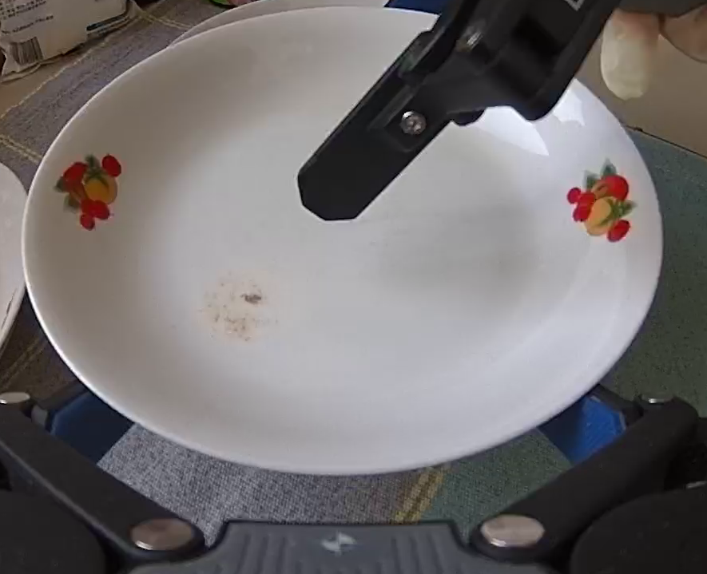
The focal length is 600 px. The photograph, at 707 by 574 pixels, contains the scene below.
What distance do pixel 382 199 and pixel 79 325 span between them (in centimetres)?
9.8

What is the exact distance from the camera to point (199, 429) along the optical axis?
0.365 feet

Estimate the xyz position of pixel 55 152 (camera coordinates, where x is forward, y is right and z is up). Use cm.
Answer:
(15.9, -8.8, 3.8)

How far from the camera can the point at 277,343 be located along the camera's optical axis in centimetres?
15.1

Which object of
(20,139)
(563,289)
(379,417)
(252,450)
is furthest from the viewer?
(20,139)

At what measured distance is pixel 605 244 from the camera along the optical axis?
15.2 cm

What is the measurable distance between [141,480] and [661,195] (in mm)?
263

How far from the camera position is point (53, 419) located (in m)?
0.097

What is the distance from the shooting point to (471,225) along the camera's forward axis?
178 millimetres

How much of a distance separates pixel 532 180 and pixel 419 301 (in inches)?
2.24

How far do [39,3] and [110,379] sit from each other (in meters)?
0.328

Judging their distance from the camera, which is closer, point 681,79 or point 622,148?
point 622,148

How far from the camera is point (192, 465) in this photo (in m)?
0.193

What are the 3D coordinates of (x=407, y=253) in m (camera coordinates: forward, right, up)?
(0.174, 0.016, 0.010)

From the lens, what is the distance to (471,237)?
0.176 metres

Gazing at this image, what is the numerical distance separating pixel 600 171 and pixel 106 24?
342mm

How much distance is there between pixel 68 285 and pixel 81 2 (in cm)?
29.5

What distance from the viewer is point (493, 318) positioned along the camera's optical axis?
157mm

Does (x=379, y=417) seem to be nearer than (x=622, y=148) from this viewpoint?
Yes

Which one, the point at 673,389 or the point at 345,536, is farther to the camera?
the point at 673,389

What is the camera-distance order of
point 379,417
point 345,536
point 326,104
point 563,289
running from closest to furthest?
1. point 345,536
2. point 379,417
3. point 563,289
4. point 326,104

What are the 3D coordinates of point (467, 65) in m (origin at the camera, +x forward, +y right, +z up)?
(0.095, 0.020, 0.037)

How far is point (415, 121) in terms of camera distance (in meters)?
0.124
